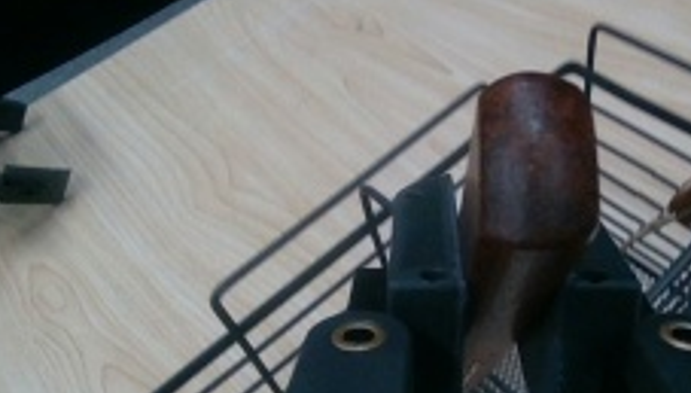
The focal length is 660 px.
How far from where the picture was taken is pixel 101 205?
1.464 feet

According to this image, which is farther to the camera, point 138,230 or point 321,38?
point 321,38

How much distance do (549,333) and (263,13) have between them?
0.501 metres

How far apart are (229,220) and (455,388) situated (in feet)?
1.124

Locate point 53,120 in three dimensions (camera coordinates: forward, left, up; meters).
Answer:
(0.517, 0.214, 0.056)

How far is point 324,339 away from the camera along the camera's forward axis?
71mm

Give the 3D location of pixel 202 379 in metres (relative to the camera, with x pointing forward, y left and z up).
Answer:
(0.345, 0.071, -0.093)

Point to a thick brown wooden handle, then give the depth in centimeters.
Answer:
(528,181), 7.0 centimeters

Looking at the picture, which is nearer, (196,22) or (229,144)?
(229,144)

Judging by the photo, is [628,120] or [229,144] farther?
[229,144]

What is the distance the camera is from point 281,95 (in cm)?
47.5

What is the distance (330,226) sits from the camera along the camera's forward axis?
38.8 centimetres

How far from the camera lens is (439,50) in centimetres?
46.7

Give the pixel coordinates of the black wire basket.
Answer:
[628,68]

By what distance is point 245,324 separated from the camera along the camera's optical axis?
0.669 feet

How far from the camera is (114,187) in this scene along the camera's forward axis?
453 mm

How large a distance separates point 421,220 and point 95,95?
48.0cm

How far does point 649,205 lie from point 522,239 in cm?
30.9

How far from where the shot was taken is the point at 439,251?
0.083 metres
